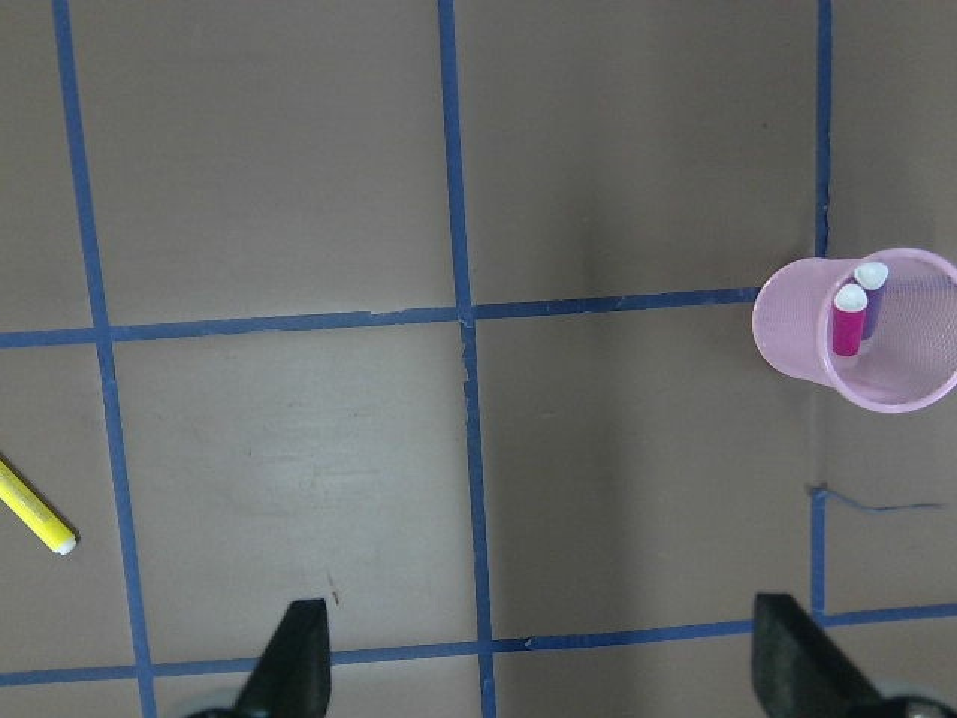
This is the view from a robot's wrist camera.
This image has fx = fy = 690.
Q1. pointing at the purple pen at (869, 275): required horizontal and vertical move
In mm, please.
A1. Right: 182 millimetres, then up: 79 millimetres

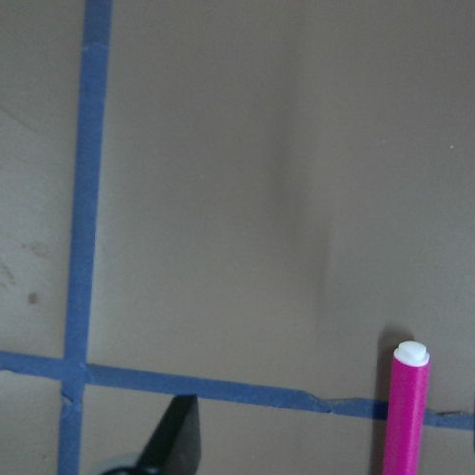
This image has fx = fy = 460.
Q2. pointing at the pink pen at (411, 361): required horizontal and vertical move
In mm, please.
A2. Right: 36 millimetres, then up: 1 millimetre

